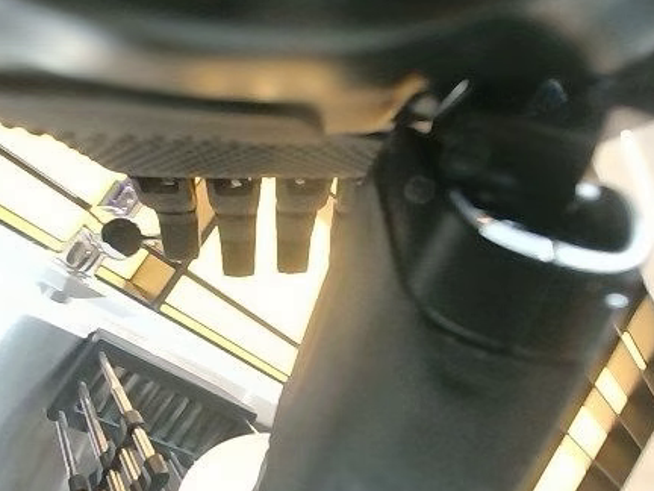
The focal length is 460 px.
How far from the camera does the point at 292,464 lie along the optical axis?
0.233ft

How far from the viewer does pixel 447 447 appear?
0.059 meters

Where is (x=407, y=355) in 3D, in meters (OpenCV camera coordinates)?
(0.010, 0.014, 0.057)

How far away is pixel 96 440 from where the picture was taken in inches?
12.43

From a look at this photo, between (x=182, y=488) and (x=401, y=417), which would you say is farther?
(x=182, y=488)

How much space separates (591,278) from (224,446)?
1.252 ft

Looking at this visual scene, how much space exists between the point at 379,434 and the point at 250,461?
0.357 meters

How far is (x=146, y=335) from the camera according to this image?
0.456m

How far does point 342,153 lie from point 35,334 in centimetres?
41.9

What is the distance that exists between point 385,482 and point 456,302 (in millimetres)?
29

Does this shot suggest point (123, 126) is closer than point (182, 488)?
Yes

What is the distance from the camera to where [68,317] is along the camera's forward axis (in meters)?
0.405

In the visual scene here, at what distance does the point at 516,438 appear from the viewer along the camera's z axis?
0.192ft

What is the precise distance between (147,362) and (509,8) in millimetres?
454

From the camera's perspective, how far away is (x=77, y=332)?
0.410m

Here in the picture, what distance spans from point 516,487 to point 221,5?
0.227 ft

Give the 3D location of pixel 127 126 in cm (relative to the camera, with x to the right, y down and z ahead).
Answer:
(-2.8, -1.7, 6.7)

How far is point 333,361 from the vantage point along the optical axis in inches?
2.51

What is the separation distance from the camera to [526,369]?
5.5 centimetres

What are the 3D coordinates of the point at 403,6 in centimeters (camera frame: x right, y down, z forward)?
(0.7, -2.3, 5.0)
